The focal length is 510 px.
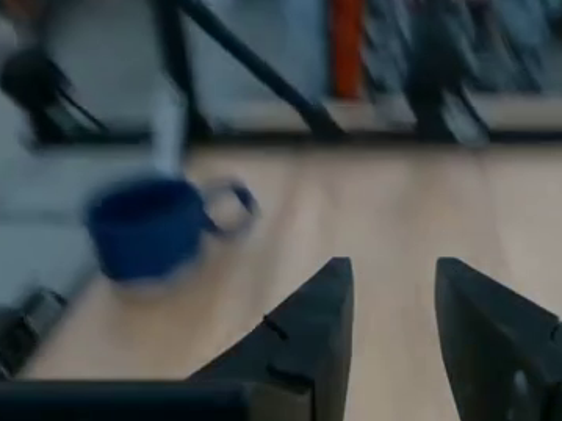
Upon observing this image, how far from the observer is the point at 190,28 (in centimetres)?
69.7

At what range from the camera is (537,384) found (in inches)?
2.30

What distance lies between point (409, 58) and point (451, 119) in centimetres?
11.2

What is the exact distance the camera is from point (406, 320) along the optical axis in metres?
0.435

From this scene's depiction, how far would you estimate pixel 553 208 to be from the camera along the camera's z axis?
55.1cm

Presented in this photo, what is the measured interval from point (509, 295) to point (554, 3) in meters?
2.334

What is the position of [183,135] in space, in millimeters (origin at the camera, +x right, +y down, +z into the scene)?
(-143, -113, 776)

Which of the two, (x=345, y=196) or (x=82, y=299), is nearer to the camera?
(x=82, y=299)

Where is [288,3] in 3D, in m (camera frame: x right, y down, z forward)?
(0.046, -1.112, 2.687)

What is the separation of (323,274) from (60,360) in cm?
41.1

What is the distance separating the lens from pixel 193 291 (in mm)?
500

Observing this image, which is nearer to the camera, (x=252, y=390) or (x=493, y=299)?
(x=252, y=390)

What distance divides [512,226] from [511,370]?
0.519 metres

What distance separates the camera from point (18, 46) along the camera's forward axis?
0.753m

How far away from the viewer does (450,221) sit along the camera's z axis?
55.2 cm

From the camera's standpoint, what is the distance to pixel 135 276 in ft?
1.611

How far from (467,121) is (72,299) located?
553mm

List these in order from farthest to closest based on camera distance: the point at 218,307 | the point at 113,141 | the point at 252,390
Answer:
1. the point at 113,141
2. the point at 218,307
3. the point at 252,390

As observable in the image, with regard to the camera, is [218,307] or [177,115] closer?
[218,307]

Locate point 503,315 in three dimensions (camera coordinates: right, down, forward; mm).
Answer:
(34, 16, 74)

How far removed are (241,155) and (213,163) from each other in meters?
0.044

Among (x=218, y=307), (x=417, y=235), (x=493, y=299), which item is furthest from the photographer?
(x=417, y=235)

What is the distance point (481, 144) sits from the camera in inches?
27.65
